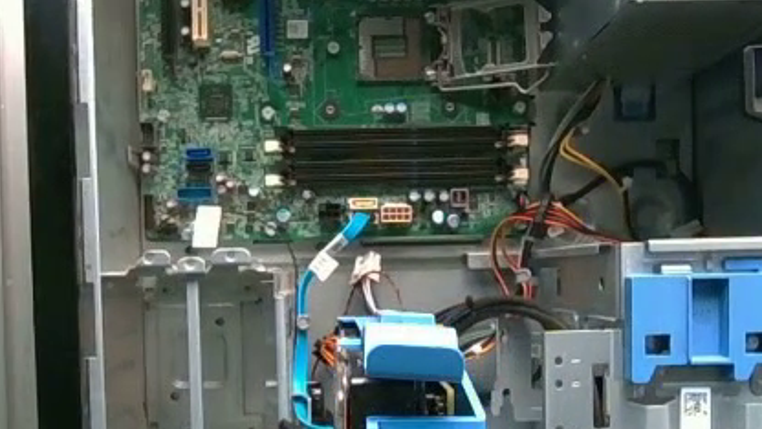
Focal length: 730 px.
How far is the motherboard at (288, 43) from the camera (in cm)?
44.5
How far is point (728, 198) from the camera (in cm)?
41.4
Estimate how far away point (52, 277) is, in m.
0.300
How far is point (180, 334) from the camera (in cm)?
47.2
